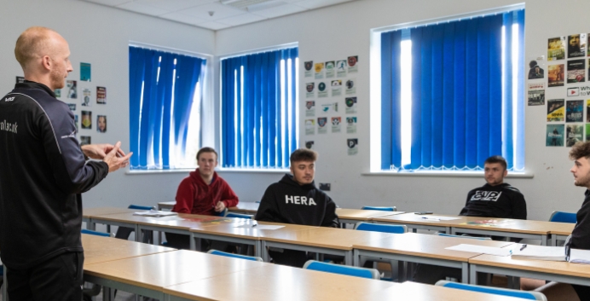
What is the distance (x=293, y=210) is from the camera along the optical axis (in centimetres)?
416

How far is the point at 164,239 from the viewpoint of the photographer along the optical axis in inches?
230

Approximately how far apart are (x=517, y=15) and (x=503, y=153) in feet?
4.44

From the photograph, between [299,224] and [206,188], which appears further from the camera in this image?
[206,188]

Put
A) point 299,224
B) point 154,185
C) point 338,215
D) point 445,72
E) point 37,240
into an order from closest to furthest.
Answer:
point 37,240 < point 299,224 < point 338,215 < point 445,72 < point 154,185

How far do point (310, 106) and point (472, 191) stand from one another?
238 cm

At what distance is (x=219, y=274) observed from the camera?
228cm

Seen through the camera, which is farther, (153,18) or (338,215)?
(153,18)

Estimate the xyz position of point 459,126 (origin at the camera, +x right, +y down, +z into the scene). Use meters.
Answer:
(1.70, -0.25, 5.77)

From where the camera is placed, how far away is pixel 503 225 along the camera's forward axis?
13.3 feet

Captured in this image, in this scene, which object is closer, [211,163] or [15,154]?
[15,154]

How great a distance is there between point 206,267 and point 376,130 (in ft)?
13.8

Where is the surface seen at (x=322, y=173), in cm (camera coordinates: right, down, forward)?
(34, 28, 671)

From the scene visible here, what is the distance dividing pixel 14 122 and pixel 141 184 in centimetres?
490

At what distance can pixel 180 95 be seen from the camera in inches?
292

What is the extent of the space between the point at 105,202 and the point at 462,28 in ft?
14.5

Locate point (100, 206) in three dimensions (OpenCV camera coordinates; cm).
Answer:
(-220, 64, 607)

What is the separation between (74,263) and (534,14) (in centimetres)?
477

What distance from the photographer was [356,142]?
6386mm

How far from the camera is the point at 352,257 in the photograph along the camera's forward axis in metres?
3.09

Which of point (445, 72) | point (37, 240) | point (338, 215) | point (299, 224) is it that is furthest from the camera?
point (445, 72)

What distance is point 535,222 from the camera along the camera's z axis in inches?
166

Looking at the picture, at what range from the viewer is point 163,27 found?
23.3 ft
